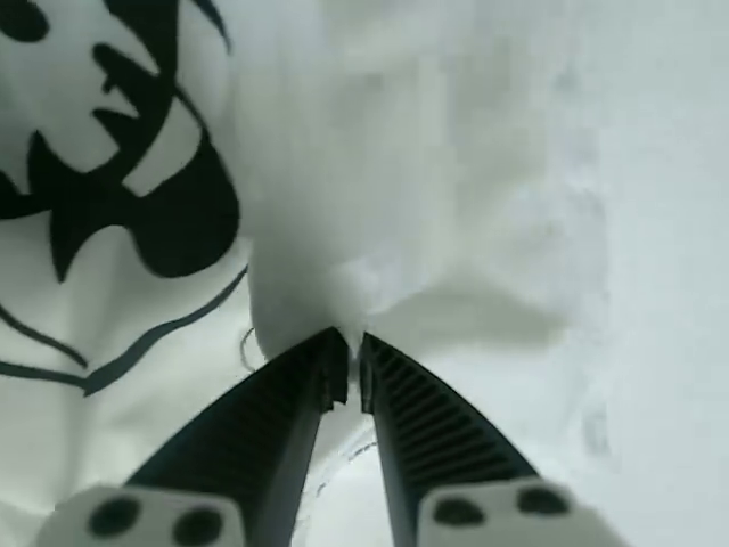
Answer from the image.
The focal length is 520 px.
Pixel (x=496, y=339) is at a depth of 15cm.
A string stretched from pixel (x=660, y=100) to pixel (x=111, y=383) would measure 16cm.
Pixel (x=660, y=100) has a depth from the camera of 13cm.
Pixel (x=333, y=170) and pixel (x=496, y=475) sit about 7cm from each other.
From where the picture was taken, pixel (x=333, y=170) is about 12cm away.
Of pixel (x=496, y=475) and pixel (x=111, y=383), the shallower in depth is pixel (x=496, y=475).
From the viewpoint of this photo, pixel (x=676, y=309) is 15cm away.
